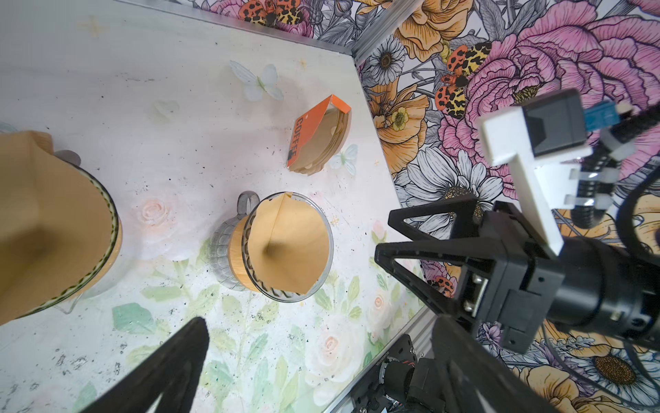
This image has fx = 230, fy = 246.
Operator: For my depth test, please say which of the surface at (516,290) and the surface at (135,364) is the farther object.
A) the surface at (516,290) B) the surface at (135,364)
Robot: B
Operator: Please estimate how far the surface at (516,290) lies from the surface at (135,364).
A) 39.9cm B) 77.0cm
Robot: A
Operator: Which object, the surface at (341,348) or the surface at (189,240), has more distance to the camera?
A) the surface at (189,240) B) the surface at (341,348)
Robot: B
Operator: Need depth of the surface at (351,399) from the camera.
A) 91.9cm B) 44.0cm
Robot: B
